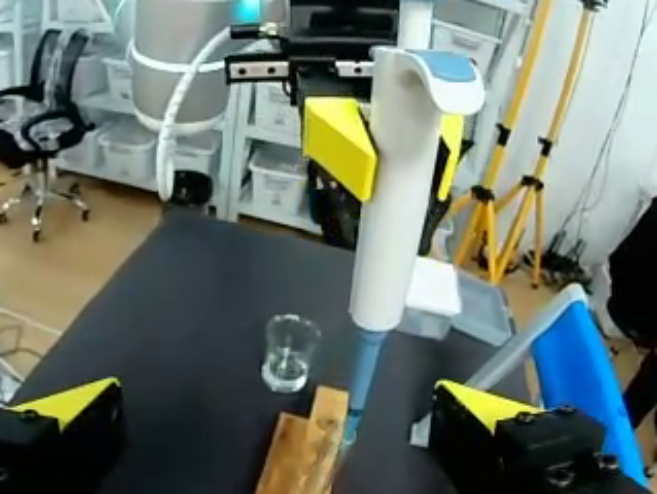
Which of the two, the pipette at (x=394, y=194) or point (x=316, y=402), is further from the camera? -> point (x=316, y=402)
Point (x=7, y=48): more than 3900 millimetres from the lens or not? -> no
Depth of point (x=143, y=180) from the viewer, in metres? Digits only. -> 2.141
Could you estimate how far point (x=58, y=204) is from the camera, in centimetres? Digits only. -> 204.3
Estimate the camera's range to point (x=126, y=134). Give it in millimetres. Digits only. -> 2123
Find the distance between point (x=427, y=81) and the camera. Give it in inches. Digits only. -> 4.3
